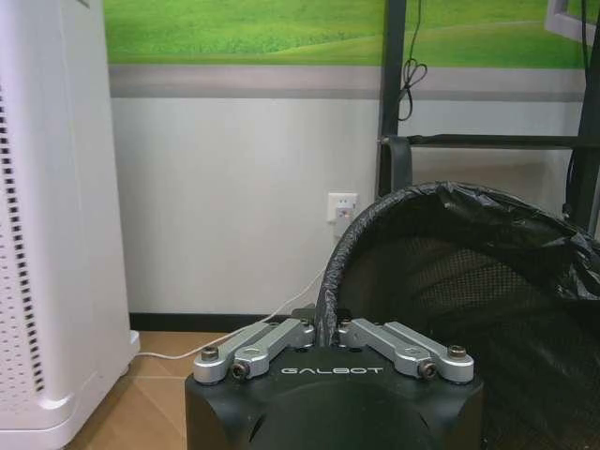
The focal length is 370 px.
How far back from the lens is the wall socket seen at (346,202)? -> 105.2 centimetres.
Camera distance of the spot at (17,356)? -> 58.0 centimetres.
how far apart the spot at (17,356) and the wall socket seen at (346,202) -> 79.5 centimetres.
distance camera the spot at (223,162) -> 103.7 centimetres.
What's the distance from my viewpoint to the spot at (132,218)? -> 106.9 centimetres.
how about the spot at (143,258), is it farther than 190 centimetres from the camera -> No.
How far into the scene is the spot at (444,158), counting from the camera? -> 103.4 centimetres.
